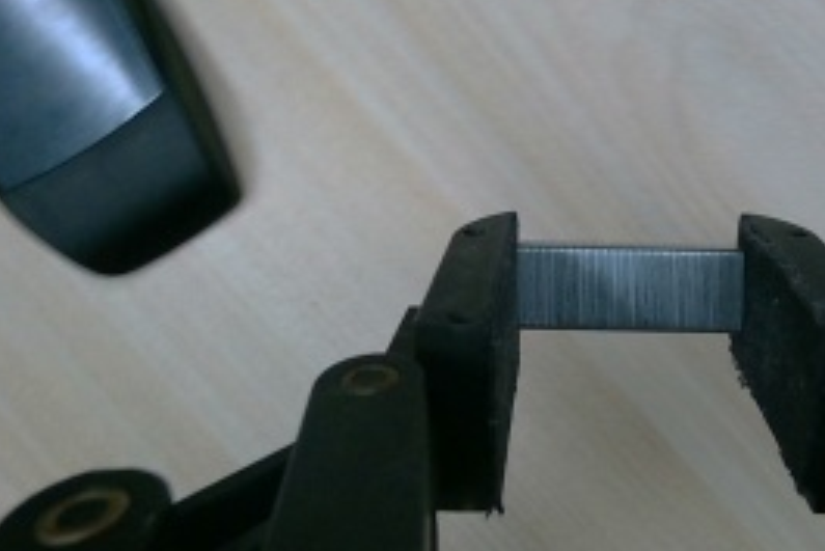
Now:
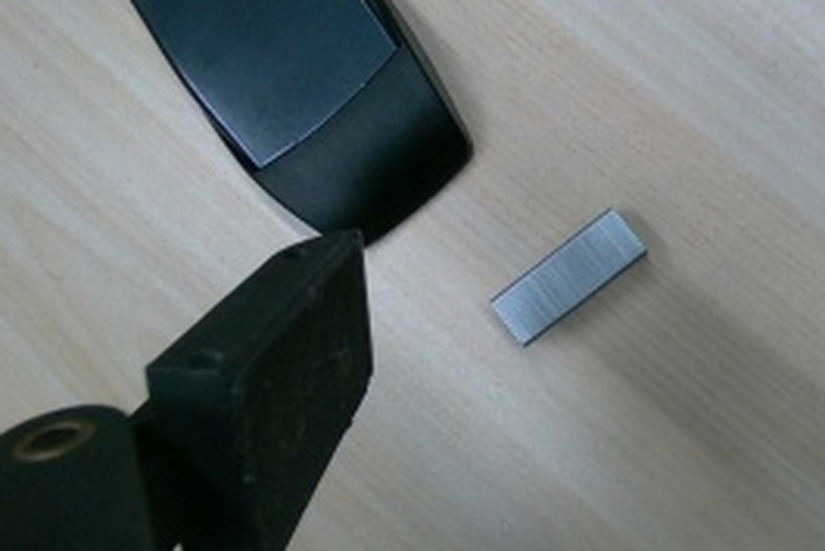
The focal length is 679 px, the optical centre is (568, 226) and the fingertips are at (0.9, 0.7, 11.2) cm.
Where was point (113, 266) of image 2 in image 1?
out of view
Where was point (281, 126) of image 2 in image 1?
[34, 151]
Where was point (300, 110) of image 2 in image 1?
[55, 138]
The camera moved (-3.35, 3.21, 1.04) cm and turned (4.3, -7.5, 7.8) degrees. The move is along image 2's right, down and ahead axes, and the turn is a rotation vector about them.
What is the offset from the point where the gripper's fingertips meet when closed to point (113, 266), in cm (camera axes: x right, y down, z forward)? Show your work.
Match in image 1: out of view, so can't triangulate
Estimated depth ~ 17.1 cm
Right of the camera = (x - centre x) * depth / focal length = (113 - 568) * 17.1 / 679 = -11.5 cm
Down from the camera = (y - centre y) * depth / focal length = (266 - 226) * 17.1 / 679 = 1.0 cm
Offset = (right, down, depth) - fingertips = (-11.5, 1.0, 17.1) - (0.9, 0.7, 11.2) = (-12.4, 0.3, 5.9) cm
Would the fingertips close on that exact spot? no
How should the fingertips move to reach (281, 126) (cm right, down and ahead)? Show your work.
Match in image 1: (34, 151)
Lens distortion: small
Corrected for the turn = (34, 151) rotated by (-4.3, 7.5, -7.8) degrees = (164, 267)
Parallax in y = 267 - 126 = 141 px
Pixels from centre = 267 - 226 = 41 px
Depth = (focal length * move down - pixels from centre * move ahead) / parallax = (679 * 3.21 - 41 * 1.04) / 141 = (2179.59 - 42.64) / 141 = 2136.95 / 141 = 15.2 cm
Right of the camera = (x - centre x) * depth / focal length = (281 - 568) * 15.2 / 679 = -6.4 cm
Down from the camera = (y - centre y) * depth / focal length = (126 - 226) * 15.2 / 679 = -2.2 cm
Offset = (right, down, depth) - fingertips = (-6.4, -2.2, 15.2) - (0.9, 0.7, 11.2) = (-7.3, -2.9, 4.0) cm
Would the fingertips close on that exact spot? no
